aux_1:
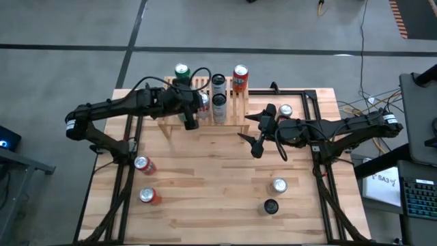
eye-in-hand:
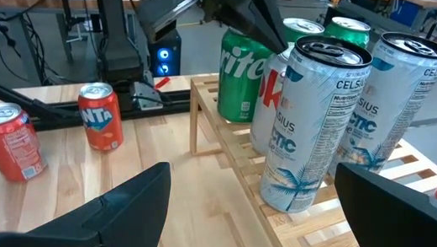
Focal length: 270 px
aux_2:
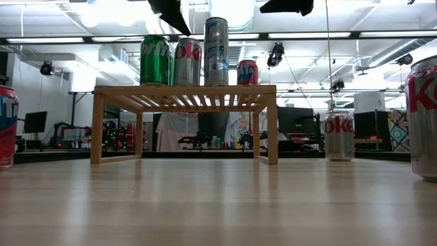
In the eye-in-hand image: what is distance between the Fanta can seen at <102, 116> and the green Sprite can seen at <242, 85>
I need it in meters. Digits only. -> 0.286
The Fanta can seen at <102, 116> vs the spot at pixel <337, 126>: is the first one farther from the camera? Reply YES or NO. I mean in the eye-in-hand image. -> YES
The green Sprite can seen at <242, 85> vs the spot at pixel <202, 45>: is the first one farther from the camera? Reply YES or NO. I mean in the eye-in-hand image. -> NO
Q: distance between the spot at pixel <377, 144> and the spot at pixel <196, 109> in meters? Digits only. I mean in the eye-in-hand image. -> 0.310
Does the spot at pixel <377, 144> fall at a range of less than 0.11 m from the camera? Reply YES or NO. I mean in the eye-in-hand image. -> NO
